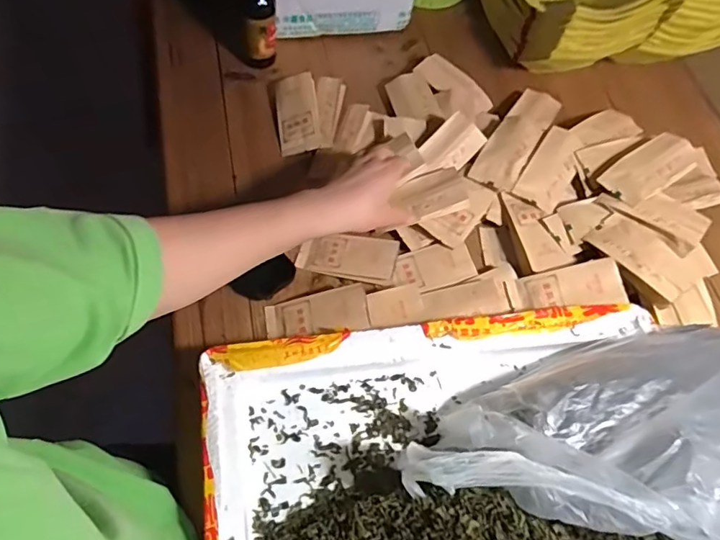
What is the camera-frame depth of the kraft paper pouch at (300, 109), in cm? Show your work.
Edges: (293, 75), (301, 154)
Actual span across the line of sight ≈ 10.1 cm
Span in the image = sqrt((301 - 293)^2 + (154 - 75)^2) = 79 px
Focal length ≈ 520 px
Distance = focal length * actual span / span in the image = 520 * 10.1 / 79 = 66.5 cm
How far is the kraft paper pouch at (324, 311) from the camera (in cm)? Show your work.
Edges: (264, 319), (367, 306)
Actual span across the line of sight ≈ 10.8 cm
Span in the image = sqrt((367 - 264)^2 + (319 - 306)^2) = 104 px
Distance = focal length * actual span / span in the image = 520 * 10.8 / 104 = 54.0 cm
